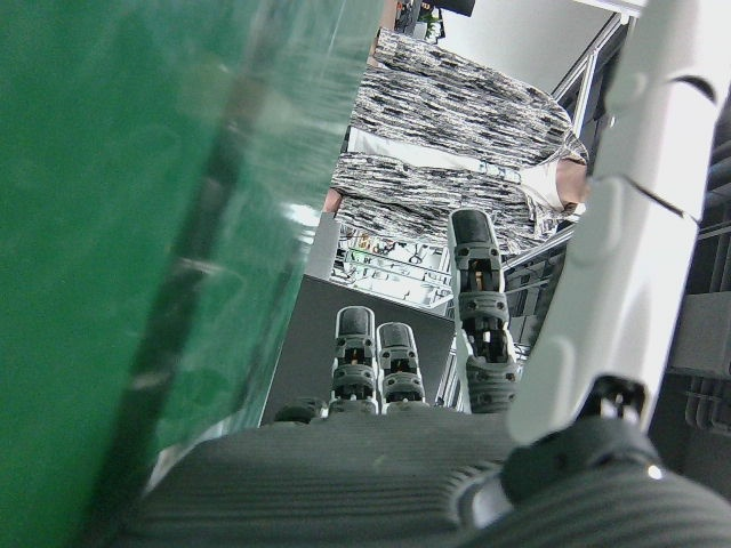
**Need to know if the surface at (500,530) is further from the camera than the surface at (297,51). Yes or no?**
No

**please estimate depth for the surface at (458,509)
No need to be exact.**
8 cm

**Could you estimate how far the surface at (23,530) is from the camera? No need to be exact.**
8 cm

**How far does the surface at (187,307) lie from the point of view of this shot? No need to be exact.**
12 cm

